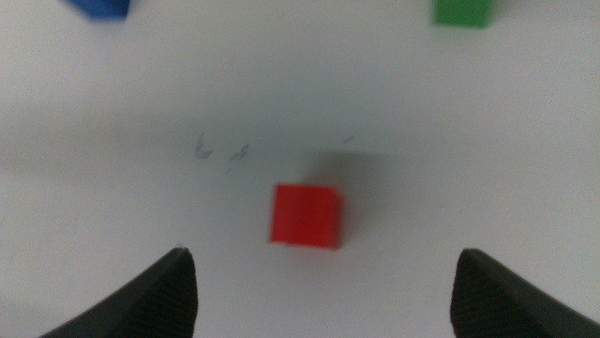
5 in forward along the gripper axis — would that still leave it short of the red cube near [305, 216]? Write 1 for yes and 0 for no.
1
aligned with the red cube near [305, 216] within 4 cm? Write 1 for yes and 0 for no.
0
